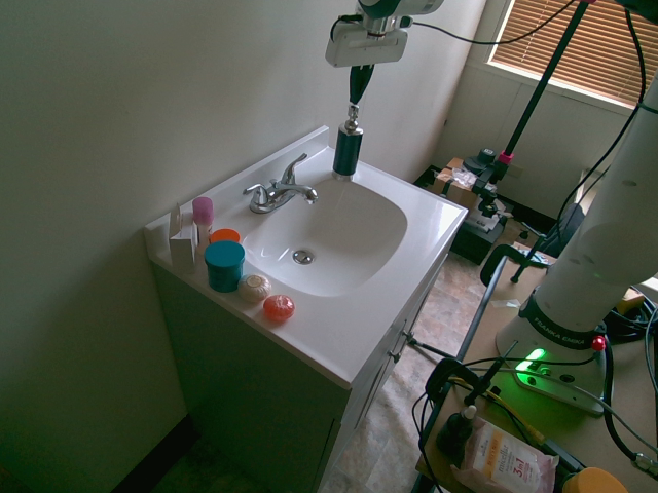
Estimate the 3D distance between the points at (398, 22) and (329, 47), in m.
0.153
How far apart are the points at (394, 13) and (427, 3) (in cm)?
7.0
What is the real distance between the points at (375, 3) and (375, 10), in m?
0.012
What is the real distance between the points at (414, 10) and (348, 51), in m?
0.163
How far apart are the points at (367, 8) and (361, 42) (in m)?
0.153
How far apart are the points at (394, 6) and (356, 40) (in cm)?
16.7
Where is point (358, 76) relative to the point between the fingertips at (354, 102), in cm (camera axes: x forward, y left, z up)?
-6.2, -0.5, 3.6
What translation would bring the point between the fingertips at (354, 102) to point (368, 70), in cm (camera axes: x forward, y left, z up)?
-5.7, -2.9, 5.2
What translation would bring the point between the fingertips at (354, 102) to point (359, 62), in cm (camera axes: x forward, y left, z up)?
-9.8, -0.5, 5.2
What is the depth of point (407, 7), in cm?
70.4
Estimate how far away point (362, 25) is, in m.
0.820
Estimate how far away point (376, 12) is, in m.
0.692
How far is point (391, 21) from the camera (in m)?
0.818
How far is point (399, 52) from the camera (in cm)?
92.4
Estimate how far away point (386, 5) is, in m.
0.674
